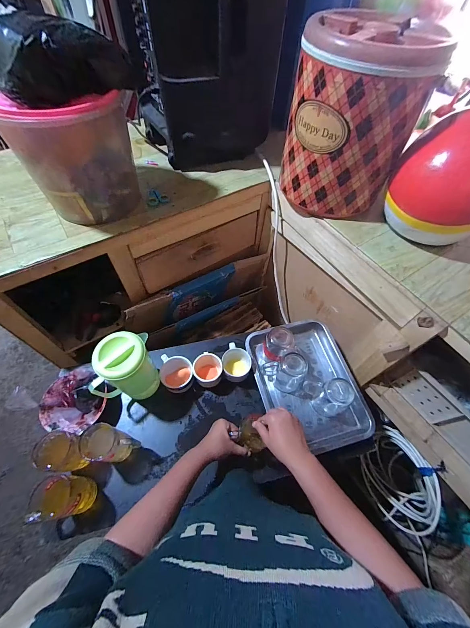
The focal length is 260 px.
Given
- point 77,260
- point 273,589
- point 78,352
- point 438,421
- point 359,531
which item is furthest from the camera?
point 78,352

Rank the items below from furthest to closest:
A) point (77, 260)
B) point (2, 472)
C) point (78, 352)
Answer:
point (2, 472), point (78, 352), point (77, 260)

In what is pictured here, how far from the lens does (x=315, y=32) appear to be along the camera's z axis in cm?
48.0

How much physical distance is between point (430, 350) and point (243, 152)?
0.770 m

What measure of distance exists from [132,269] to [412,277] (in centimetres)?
69.3

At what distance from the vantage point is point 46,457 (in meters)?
0.550

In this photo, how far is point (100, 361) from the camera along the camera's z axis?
0.567m

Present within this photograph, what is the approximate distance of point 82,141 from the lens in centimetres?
51.8

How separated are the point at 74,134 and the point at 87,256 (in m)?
0.247

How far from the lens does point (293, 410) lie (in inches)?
28.44

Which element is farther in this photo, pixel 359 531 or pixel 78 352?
pixel 78 352

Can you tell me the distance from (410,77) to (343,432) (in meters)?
0.756

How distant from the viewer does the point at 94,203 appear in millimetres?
604

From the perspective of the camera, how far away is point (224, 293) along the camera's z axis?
1071 millimetres

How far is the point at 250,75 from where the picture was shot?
2.034 feet

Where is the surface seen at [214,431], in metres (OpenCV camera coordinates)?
(-0.045, 0.254, 0.569)

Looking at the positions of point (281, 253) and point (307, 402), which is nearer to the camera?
point (307, 402)

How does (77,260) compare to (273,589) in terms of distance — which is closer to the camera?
(273,589)

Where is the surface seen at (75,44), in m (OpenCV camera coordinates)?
(-0.255, -0.429, 0.420)

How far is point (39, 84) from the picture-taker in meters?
0.432

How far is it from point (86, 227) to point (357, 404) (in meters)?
0.842

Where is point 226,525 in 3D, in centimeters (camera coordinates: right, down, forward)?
(-1.0, 23.3, 29.1)

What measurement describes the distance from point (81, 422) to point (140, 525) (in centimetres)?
34.1
